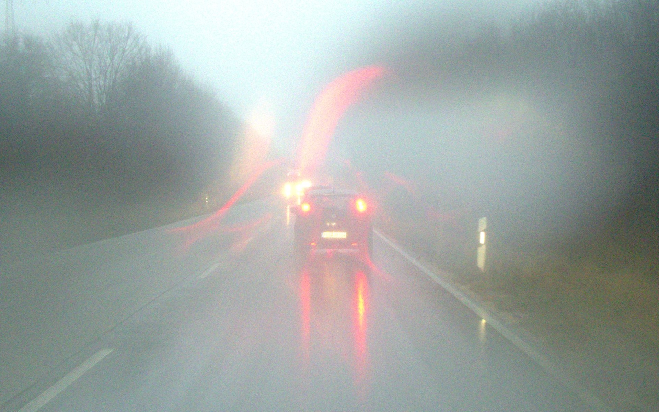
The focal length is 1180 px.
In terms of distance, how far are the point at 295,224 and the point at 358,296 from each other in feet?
6.32

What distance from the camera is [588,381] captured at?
31.0 feet

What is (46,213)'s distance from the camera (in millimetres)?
40840

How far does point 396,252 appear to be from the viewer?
78.4ft

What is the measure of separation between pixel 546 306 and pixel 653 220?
972cm

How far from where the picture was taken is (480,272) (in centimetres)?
1903

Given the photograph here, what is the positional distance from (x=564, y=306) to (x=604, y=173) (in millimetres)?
16870

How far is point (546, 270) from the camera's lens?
61.9 feet

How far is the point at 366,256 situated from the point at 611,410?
15751 millimetres

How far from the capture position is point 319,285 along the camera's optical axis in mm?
23763

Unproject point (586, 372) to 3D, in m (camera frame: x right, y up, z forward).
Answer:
(2.15, -1.41, 9.79)

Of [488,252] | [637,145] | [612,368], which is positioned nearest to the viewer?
[612,368]

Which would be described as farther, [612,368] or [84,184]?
[84,184]

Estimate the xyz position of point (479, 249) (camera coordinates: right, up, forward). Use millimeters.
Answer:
(2460, -760, 19005)

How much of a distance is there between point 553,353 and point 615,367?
1.21m

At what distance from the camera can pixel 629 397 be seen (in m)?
8.68

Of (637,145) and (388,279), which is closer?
(388,279)

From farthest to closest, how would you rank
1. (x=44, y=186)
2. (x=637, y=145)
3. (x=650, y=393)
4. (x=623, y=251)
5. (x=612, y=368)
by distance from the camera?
(x=44, y=186) → (x=637, y=145) → (x=623, y=251) → (x=612, y=368) → (x=650, y=393)

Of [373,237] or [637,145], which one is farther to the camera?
[637,145]

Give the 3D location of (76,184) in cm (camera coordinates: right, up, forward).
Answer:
(-1044, 72, 4895)

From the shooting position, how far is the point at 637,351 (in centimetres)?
1003

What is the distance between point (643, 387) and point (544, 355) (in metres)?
2.07

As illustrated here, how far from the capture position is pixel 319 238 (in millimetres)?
23764
